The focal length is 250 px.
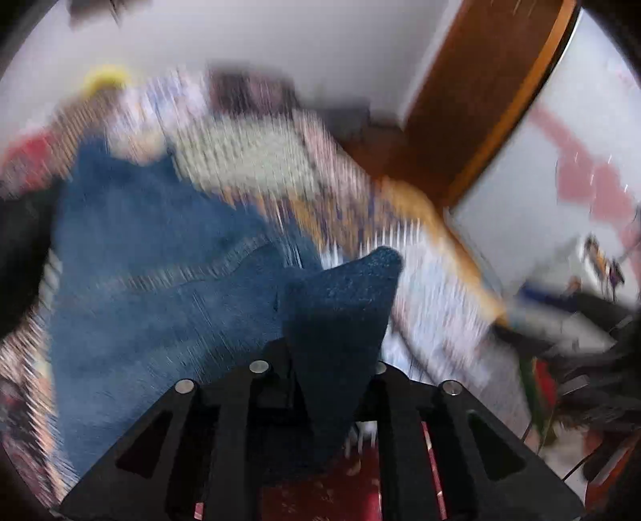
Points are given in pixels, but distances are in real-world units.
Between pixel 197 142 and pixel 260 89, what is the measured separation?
9.60 inches

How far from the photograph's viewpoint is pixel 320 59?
1.061 metres

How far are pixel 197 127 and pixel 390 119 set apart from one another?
1.873 m

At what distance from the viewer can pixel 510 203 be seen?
31.97 inches

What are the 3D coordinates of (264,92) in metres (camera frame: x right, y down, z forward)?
(-0.134, -0.392, 0.473)

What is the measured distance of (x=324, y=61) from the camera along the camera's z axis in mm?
1089

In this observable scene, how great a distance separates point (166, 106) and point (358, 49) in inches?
52.74

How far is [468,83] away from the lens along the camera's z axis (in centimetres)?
112.5

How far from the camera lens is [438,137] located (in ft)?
5.013

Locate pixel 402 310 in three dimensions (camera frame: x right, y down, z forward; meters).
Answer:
(0.074, 0.047, 0.213)

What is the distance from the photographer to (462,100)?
1.227 meters

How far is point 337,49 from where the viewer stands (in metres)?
1.040

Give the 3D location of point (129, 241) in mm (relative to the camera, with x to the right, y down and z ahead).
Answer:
(-173, -16, 173)

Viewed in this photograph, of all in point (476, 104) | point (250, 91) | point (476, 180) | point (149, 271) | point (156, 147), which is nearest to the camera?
point (149, 271)

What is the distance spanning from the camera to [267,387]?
0.071 metres

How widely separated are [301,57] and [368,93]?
0.616 meters

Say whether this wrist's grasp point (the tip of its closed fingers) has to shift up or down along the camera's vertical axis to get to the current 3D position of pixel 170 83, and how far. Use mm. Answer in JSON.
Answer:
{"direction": "up", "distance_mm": 409}

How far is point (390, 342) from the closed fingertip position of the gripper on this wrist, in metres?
0.094

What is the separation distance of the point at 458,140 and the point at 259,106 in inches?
60.34

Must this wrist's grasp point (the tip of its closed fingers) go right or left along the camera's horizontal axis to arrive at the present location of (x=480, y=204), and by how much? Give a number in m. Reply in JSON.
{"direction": "right", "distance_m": 0.730}

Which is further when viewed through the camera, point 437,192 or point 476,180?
point 437,192

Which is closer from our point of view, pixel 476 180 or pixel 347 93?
pixel 476 180

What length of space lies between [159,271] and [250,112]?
0.401 m

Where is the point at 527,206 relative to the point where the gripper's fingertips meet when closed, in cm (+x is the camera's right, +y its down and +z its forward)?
(86.3, -25.7, 61.6)

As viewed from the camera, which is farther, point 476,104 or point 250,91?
point 476,104

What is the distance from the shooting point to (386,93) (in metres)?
1.496

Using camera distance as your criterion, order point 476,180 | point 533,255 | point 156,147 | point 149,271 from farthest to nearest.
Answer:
1. point 476,180
2. point 533,255
3. point 156,147
4. point 149,271
